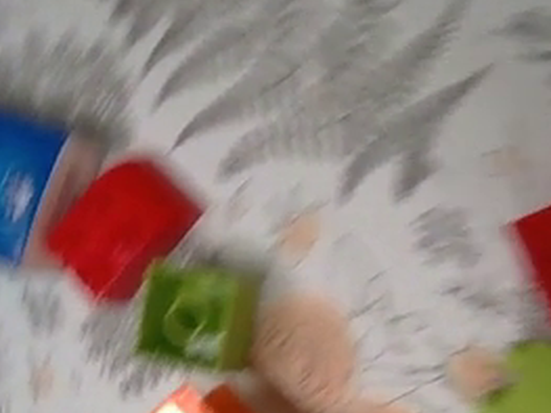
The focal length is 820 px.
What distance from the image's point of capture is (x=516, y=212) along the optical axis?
0.824ft

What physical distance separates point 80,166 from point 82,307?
5.2cm

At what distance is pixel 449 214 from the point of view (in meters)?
0.258

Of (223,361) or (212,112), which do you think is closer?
(223,361)

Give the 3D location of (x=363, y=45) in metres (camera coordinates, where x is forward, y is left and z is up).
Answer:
(0.279, -0.029, 0.053)

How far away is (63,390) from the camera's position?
29.7cm

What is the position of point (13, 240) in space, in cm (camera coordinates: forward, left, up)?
(28.3, 9.2, -1.2)

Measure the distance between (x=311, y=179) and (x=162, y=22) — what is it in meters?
0.086

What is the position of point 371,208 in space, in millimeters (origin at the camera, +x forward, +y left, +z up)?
(268, -31, -1)

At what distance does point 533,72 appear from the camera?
25.7 centimetres

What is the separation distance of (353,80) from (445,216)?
56mm

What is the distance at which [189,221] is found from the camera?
0.940 ft

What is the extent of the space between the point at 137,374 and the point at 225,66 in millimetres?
114

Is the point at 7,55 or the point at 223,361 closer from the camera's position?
the point at 223,361

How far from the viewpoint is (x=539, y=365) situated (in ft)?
0.694

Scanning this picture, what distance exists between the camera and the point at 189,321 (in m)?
0.265

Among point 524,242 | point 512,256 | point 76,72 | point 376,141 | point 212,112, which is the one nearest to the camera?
point 524,242

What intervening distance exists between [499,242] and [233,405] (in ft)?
0.318

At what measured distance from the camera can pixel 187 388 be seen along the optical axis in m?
0.246

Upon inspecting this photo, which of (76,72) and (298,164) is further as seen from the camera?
(76,72)

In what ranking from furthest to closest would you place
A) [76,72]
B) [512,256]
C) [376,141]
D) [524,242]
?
[76,72], [376,141], [512,256], [524,242]

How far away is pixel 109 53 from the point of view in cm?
31.5

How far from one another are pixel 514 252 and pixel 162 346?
114mm
